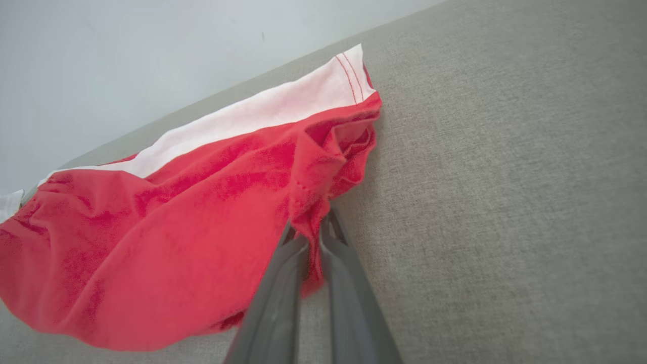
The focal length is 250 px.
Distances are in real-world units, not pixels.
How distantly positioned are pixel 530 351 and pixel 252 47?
0.511 metres

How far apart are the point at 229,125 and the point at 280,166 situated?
0.238 feet

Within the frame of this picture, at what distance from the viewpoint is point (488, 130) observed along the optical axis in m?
0.136

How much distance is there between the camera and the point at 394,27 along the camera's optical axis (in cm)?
24.8

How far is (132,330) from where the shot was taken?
0.140 m

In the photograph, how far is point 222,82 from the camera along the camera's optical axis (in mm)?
477

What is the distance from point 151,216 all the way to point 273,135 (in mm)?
99

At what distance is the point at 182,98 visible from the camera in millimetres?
504

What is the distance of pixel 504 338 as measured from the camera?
9.0 centimetres

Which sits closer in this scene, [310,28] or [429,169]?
[429,169]

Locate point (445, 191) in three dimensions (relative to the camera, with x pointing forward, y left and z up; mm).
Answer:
(127, -62, 5)

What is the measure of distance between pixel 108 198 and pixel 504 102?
11.21 inches

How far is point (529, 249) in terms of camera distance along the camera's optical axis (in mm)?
100

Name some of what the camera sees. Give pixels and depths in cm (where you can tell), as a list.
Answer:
- white band [263, 114]
- pale wall [127, 60]: 44.3 cm
- red garment [177, 228]: 15.8 cm

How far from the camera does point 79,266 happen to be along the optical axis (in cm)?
16.9

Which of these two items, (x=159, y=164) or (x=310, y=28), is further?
(x=310, y=28)

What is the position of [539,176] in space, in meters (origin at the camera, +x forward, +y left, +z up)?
(0.113, -0.100, 0.011)

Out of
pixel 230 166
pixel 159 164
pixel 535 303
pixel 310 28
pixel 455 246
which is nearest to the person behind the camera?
pixel 535 303
